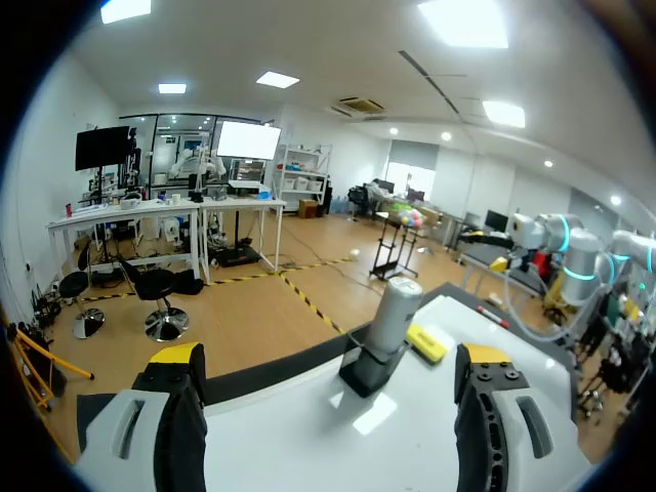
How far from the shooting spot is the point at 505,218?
3.279m

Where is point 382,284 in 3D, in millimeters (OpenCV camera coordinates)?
(566, 348, 2423)

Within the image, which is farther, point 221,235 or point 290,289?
point 221,235

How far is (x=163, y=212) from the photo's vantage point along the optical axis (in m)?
1.268

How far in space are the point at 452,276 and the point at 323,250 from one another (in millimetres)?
2027

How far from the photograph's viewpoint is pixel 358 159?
5.288 meters

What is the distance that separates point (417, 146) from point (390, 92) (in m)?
2.373

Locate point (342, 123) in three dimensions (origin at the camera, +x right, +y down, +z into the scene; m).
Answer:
(0.235, -3.206, 4.642)

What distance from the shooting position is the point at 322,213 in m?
4.938

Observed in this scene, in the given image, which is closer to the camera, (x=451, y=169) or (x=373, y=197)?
(x=451, y=169)

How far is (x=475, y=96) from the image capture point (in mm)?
1831

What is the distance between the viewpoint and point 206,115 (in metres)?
3.794

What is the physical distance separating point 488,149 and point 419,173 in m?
1.885

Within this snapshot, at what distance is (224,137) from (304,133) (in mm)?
3212

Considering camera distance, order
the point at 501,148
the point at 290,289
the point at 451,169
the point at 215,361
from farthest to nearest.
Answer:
the point at 451,169
the point at 501,148
the point at 290,289
the point at 215,361

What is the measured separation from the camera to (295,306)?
1.743m

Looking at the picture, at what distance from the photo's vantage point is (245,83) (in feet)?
8.884

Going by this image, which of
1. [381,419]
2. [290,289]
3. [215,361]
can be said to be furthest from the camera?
[290,289]

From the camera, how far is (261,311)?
160.4 cm

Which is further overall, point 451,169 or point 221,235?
point 451,169

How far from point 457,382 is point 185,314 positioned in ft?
5.600

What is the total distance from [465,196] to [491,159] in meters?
1.082

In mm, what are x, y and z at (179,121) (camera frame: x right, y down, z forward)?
(-3707, -3207, 3513)
